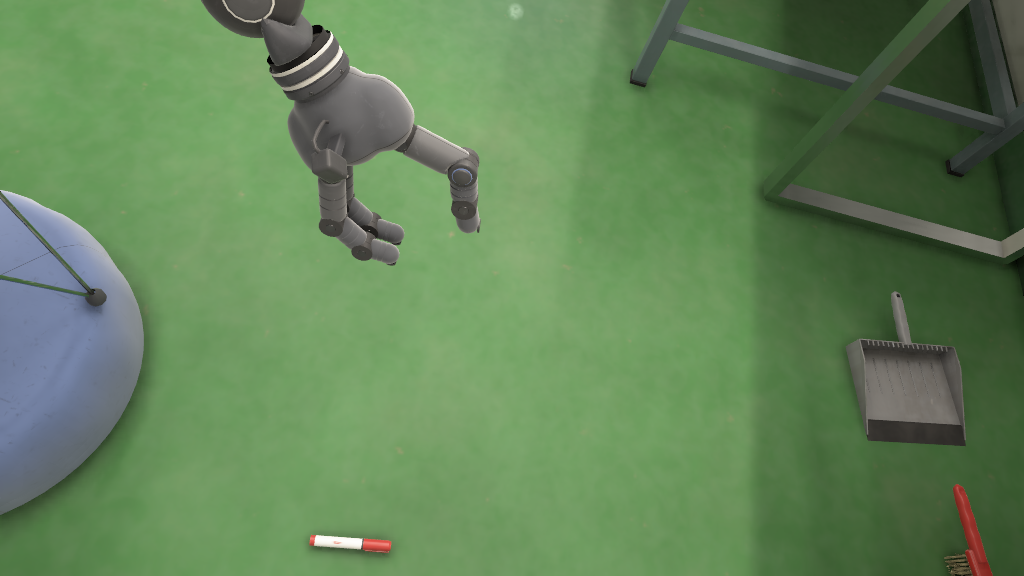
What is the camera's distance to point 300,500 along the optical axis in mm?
1131

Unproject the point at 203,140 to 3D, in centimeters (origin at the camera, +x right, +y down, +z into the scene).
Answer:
(-66.8, -31.9, 140.5)

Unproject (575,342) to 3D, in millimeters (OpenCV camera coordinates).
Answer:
(133, 114, 1363)

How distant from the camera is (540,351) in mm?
1339

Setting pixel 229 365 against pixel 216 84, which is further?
pixel 216 84

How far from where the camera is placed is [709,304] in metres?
1.467

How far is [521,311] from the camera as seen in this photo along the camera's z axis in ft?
4.496

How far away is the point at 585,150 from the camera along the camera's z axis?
1.594 m

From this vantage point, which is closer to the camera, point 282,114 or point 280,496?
point 280,496

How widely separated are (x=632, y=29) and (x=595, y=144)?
442mm

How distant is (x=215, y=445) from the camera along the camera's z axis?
45.02 inches

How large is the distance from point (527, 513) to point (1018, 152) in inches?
66.22

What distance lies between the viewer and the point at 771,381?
55.54 inches

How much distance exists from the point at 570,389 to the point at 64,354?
86.7cm

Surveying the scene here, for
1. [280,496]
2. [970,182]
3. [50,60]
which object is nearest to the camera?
[280,496]

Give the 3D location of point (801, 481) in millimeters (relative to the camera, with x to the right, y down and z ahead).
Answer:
(590, 394, 1322)

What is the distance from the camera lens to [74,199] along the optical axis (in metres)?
1.292

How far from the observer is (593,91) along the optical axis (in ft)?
5.530

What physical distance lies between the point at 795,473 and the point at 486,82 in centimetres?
114.3

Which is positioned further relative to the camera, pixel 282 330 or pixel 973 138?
pixel 973 138

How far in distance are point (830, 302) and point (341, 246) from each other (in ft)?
3.704

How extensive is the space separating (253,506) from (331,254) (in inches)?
19.91

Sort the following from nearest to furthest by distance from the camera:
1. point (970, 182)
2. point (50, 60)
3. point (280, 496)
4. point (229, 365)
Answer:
point (280, 496) → point (229, 365) → point (50, 60) → point (970, 182)
